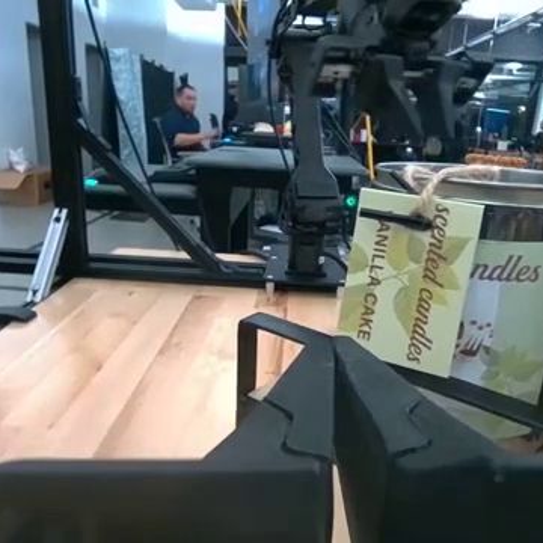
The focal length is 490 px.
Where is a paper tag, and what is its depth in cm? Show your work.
Pixel: (411, 264)
Edge pixels: (348, 267), (465, 291)
Apparent size = √((465 − 348)² + (291 − 267)²) = 119 px
Real size ≈ 3.4 cm
Distance = focal length × real size / apparent size = 490 × 3.4 / 119 = 14.0 cm
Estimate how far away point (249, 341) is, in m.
0.190
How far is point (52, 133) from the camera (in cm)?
69.8
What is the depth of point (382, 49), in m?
0.445
